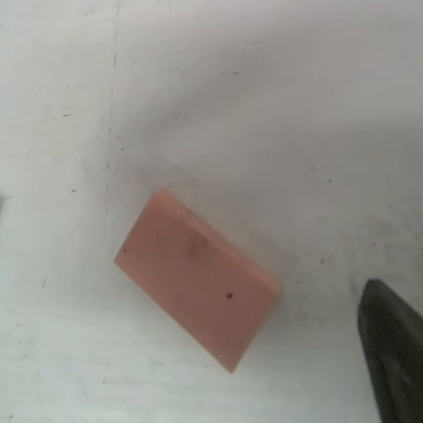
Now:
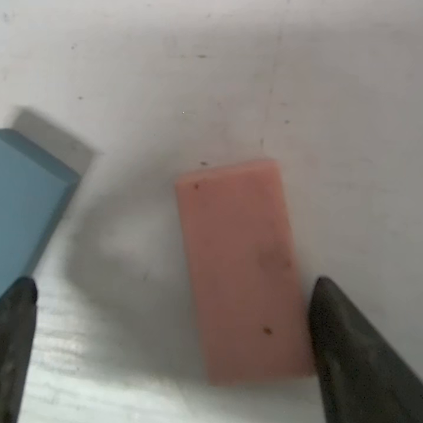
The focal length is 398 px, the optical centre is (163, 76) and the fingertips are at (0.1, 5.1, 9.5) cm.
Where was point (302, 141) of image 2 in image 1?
[135, 161]
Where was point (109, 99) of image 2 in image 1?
[12, 158]
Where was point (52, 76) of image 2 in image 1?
out of view
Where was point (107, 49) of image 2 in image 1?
[9, 123]
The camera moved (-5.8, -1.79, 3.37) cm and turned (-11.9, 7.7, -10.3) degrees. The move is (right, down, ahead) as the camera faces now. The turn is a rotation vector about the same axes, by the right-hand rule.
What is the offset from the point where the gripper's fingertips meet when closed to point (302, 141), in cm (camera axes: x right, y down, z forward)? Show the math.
In image 1: (135, 161)
Lens distortion: small
With the camera's turn undone = (135, 161) rotated by (11.9, -7.7, 10.3) degrees = (74, 67)
Shift in x = 74 − 302 = -228 px
Pixels from centre = 74 − 163 = -89 px
Depth = (focal length × move right − pixels from centre × move ahead) ÷ shift = (398 × (-5.8) − (-89) × 3.37) ÷ (-228) = (-2308.4 − (-299.93)) ÷ (-228) = -2008.47 ÷ (-228) = 8.8 cm
Right of the camera = (x − centre x) × depth ÷ focal length = (302 − 163) × 8.8 ÷ 398 = 3.1 cm
Down from the camera = (y − centre y) × depth ÷ focal length = (141 − 76) × 8.8 ÷ 398 = 1.4 cm
Offset = (right, down, depth) − fingertips = (3.1, 1.4, 8.8) − (0.1, 5.1, 9.5) = (3.0, -3.7, -0.7) cm
Between the fingers? no
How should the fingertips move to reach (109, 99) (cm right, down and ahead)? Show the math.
In image 1: (12, 158)
Lens distortion: small
With the camera's turn undone = (12, 158) rotated by (11.9, -7.7, 10.3) degrees = (-56, 43)
Shift in x = -56 − 109 = -165 px
Pixels from centre = -56 − 163 = -219 px
Depth = (focal length × move right − pixels from centre × move ahead) ÷ shift = (398 × (-5.8) − (-219) × 3.37) ÷ (-165) = (-2308.4 − (-738.03)) ÷ (-165) = -1570.37 ÷ (-165) = 9.5 cm
Right of the camera = (x − centre x) × depth ÷ focal length = (109 − 163) × 9.5 ÷ 398 = -1.3 cm
Down from the camera = (y − centre y) × depth ÷ focal length = (99 − 76) × 9.5 ÷ 398 = 0.5 cm
Offset = (right, down, depth) − fingertips = (-1.3, 0.5, 9.5) − (0.1, 5.1, 9.5) = (-1.4, -4.6, 0.0) cm
Between the fingers? no
